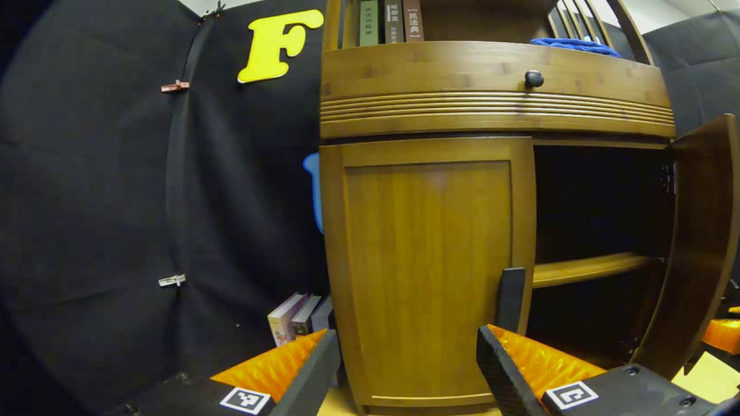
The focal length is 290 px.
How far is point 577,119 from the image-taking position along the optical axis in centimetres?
29.7

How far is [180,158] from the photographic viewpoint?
815 millimetres

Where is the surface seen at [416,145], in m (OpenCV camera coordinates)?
(0.058, -0.091, 0.352)

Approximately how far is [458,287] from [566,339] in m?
0.455

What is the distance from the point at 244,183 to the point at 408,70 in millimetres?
697

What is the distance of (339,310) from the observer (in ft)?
1.333

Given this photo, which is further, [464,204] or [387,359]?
[387,359]

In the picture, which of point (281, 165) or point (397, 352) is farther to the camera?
point (281, 165)

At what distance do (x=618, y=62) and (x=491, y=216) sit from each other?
1.202 ft

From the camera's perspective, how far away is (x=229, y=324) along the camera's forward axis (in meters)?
0.903

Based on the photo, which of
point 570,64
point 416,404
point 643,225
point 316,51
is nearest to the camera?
point 570,64

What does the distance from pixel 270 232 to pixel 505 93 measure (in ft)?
2.590

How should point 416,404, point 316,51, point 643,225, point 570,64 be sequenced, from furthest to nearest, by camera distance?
point 316,51
point 416,404
point 643,225
point 570,64

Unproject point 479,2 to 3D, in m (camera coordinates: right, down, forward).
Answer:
(0.317, -0.727, 0.617)

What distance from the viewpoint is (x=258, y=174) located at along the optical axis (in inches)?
33.65

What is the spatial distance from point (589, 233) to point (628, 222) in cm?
17.0

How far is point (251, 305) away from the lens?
907mm

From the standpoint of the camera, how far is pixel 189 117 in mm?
820

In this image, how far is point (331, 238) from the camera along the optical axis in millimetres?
388

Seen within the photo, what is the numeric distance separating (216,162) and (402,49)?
2.449 ft

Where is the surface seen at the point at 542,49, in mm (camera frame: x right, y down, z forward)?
(245, -265, 301)

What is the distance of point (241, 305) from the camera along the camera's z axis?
906 mm

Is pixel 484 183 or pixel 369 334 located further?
pixel 369 334
